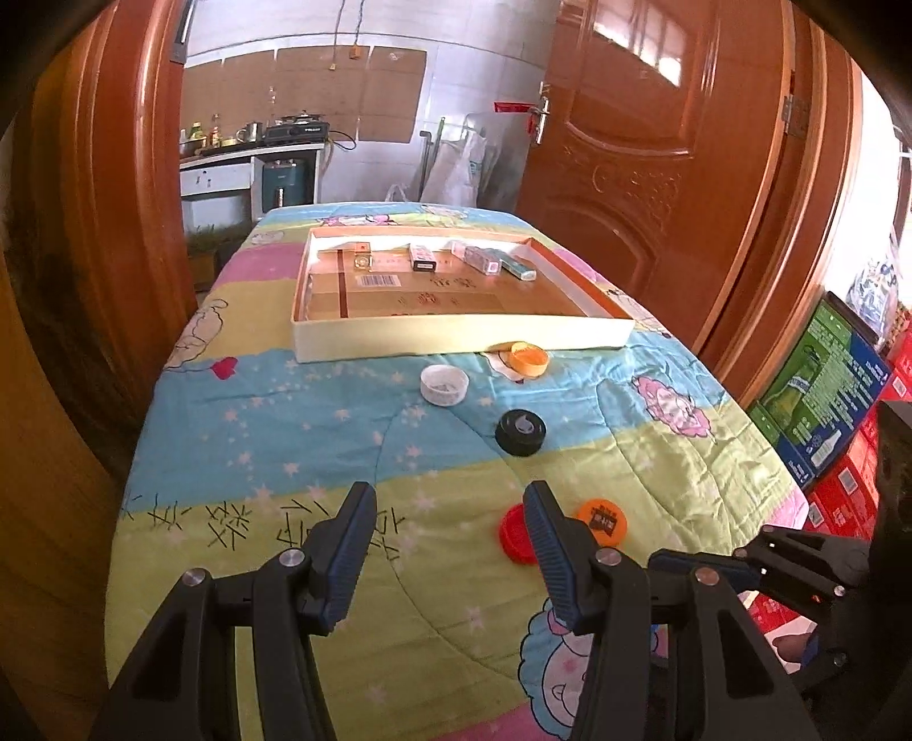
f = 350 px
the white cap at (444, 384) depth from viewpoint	22.3 cm.
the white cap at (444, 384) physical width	3.1 cm.
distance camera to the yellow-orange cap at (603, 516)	16.3 cm.
